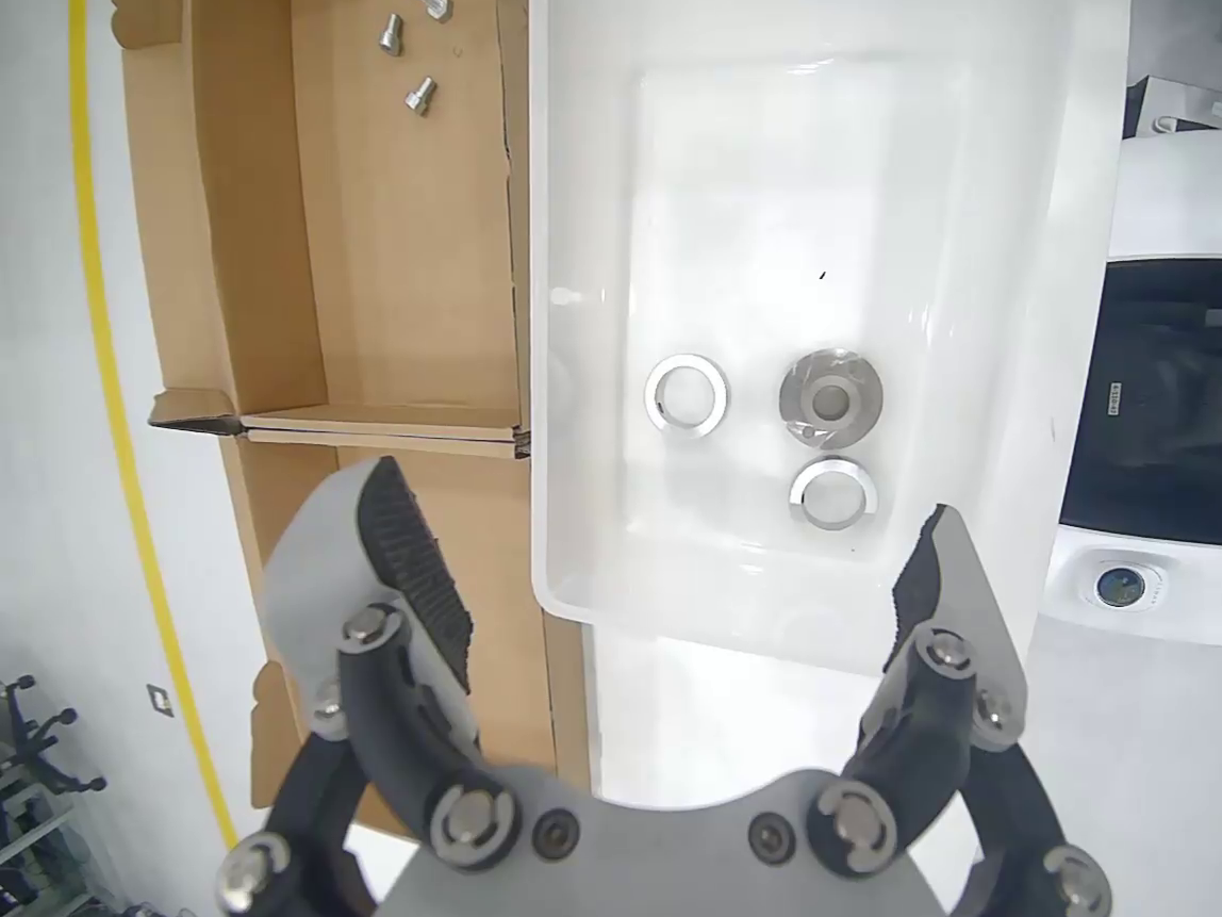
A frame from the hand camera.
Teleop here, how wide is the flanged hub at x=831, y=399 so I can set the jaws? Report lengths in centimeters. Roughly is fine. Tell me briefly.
Best guess: 6 cm.

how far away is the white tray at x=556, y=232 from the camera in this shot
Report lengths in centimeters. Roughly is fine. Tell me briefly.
23 cm.

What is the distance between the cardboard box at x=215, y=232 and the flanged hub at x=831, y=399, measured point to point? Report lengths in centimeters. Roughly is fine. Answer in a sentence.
The distance is about 39 cm.

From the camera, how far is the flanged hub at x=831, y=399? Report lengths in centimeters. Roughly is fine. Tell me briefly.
27 cm or so.

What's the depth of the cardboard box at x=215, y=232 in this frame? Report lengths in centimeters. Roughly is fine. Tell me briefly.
Estimated at 30 cm.

